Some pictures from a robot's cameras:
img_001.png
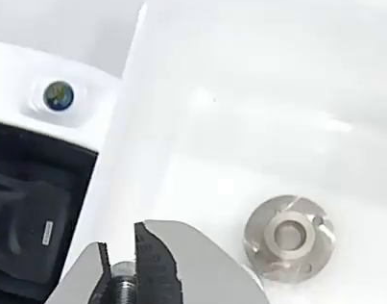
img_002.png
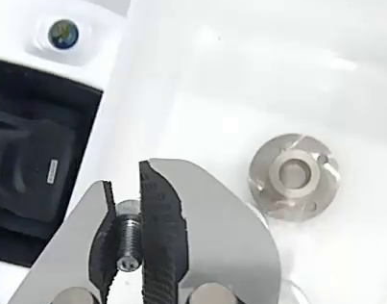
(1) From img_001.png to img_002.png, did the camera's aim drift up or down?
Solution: down
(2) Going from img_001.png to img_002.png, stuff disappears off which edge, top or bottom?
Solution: top
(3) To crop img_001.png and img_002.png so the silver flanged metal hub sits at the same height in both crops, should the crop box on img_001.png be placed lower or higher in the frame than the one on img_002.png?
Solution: lower
